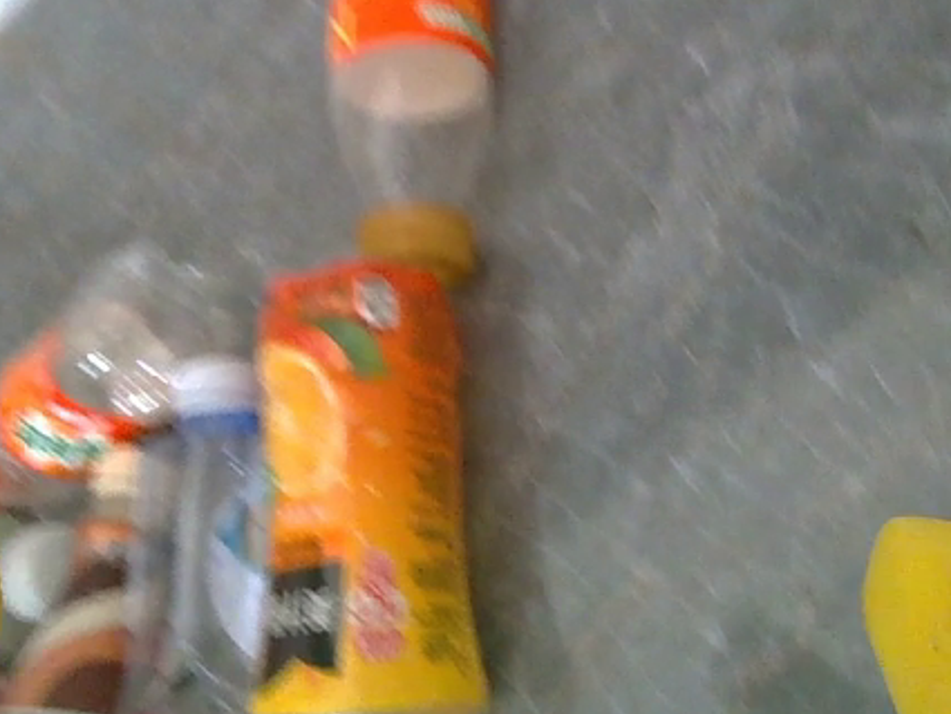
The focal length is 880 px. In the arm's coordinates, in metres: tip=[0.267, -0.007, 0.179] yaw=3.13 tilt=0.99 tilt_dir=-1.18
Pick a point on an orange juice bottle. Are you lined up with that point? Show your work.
Orange juice bottle: pixel (356, 484)
Where the gripper would land if it went straight down: (768, 597)
Error right in the image ~ -0.092 m
Error up in the image ~ 0.030 m
Image right, in the arm's axes = (cos(yaw), sin(yaw)) = (cos(3.13), sin(3.13)) = (-1.000, 0.012)
Image up, in the arm's axes = (-sin(yaw), cos(yaw)) = (-0.012, -1.000)
Move = error right * image right + error up * image up = -0.092 * (-1.000, 0.012) + 0.030 * (-0.012, -1.000) = (0.092, -0.031) m
New position = tip + move = (0.267, -0.007) + (0.092, -0.031) = (0.359, -0.038) m
Distance to move = sqrt(0.092**2 + (-0.031)**2) = 0.097 m
Lined up (within 0.02 m)? 0.097 >= 0.02, so no
